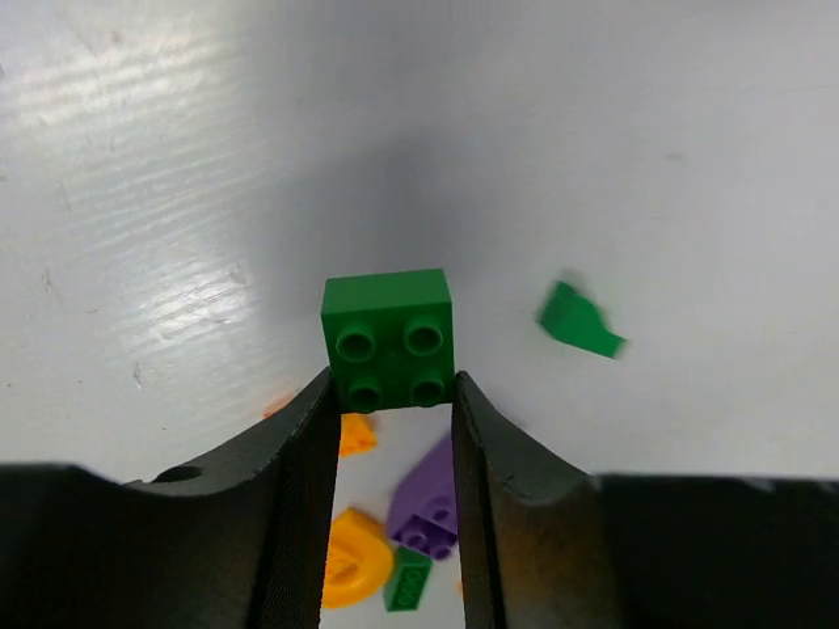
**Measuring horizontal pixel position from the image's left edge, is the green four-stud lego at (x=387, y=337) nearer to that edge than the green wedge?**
yes

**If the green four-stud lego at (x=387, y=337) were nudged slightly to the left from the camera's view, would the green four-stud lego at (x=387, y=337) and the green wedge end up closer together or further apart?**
further apart

